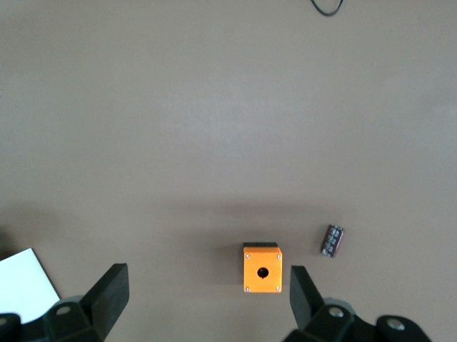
How far forward is the orange cube located at (262,268), measured from the fingertips along where the gripper points?
Options: 36 centimeters | 25 centimeters
=> 36 centimeters
The orange cube located at (262,268) left of the gripper?
Options: No | Yes
=> No
